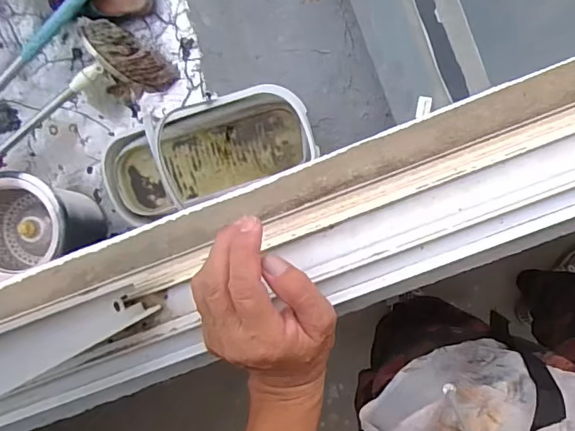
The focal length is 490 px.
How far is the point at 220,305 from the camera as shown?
316 mm

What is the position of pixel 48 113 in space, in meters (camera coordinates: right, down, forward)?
(-0.596, -0.255, 1.360)

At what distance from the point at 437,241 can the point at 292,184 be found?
0.14m

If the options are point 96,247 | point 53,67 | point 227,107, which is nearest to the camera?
point 96,247

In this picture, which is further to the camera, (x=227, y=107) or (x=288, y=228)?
(x=227, y=107)

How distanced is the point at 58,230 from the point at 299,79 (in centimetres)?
67.0

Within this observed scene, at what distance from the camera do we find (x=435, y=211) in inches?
14.77

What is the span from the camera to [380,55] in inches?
43.59

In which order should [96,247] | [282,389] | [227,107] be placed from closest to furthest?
[282,389] < [96,247] < [227,107]

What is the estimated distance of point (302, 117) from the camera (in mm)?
1112

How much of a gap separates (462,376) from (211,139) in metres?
1.05

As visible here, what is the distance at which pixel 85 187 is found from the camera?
54.03 inches

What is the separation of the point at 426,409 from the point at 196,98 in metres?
1.12

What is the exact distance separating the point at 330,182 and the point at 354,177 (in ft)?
0.07

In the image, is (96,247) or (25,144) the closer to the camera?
(96,247)

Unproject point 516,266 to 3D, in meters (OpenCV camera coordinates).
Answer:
(0.560, 0.124, 1.129)

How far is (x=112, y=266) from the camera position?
0.48m

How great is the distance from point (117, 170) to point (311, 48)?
1.886 ft

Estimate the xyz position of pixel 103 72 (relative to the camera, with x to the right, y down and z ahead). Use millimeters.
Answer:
(-431, -341, 1271)

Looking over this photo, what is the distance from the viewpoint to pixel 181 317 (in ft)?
1.34

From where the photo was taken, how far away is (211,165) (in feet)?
4.29

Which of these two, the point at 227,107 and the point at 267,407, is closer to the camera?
the point at 267,407

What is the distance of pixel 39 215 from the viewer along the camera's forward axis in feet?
4.11
